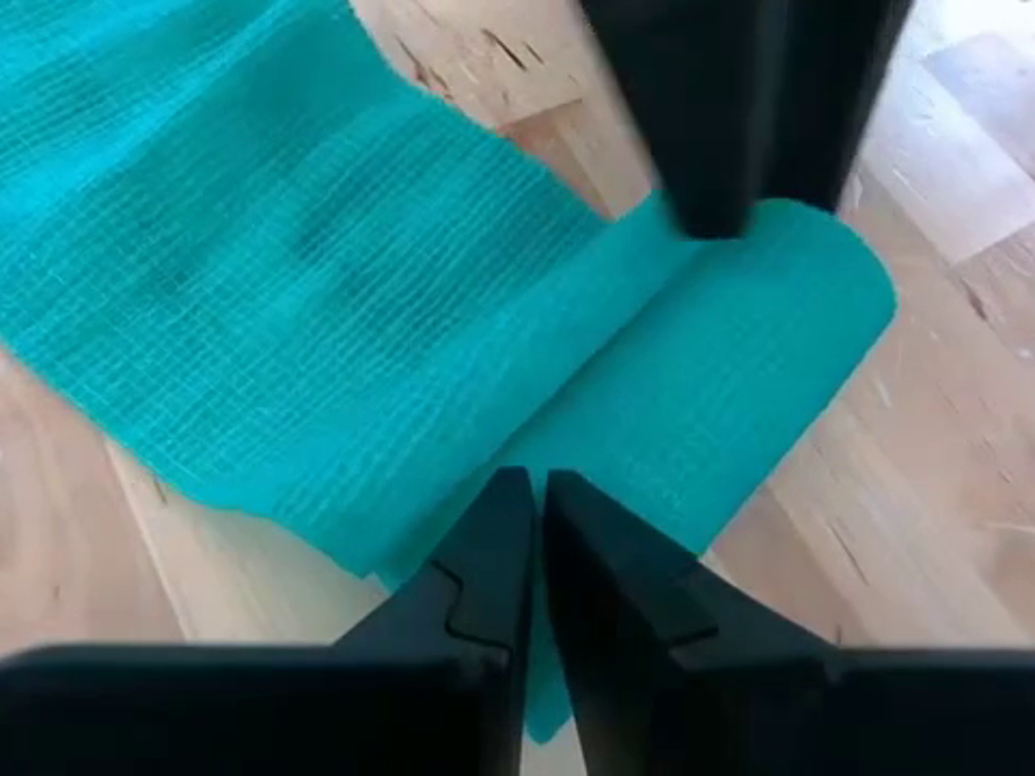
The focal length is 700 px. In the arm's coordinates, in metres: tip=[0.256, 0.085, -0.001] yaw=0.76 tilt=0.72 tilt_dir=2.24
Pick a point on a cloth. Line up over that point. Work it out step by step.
Cloth: pixel (313, 289)
Where the gripper would land: (526, 523)
Offset right in the image ≈ -0.040 m
Offset up in the image ≈ 0.044 m
Image right, in the arm's axes = (cos(yaw), sin(yaw)) = (cos(0.76), sin(0.76)) = (0.725, 0.689)
Image up, in the arm's axes = (-sin(yaw), cos(yaw)) = (-0.689, 0.725)
Move = offset right · image right + offset up · image up = -0.040 · (0.725, 0.689) + 0.044 · (-0.689, 0.725) = (-0.059, 0.004) m
Goal = tip + move = (0.256, 0.085) + (-0.059, 0.004) = (0.197, 0.089) m
Length of the move = √((-0.059)² + 0.004²) = 0.059 m
Lined up already (within 0.02 m)? 0.059 ≥ 0.02, so no
